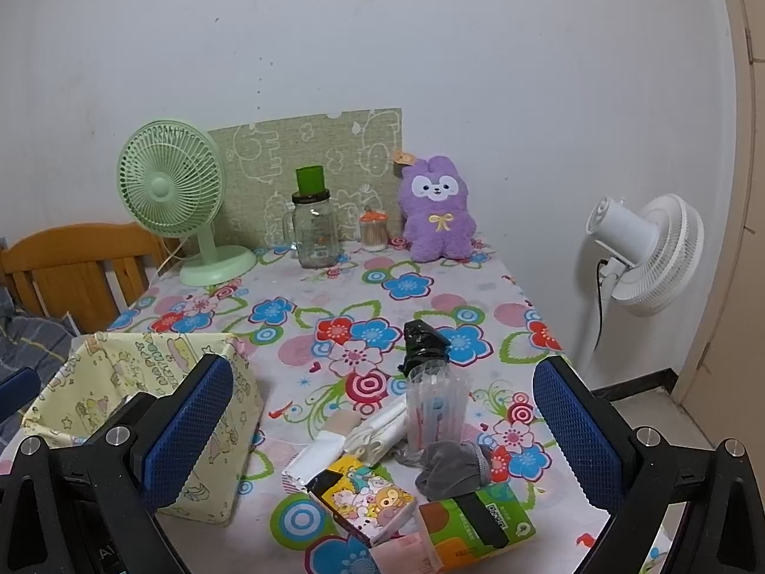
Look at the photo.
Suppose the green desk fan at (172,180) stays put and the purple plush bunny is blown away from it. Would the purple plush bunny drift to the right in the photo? Yes
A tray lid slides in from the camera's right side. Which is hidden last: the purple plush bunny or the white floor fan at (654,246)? The purple plush bunny
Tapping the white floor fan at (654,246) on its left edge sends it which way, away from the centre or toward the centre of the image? Away from the centre
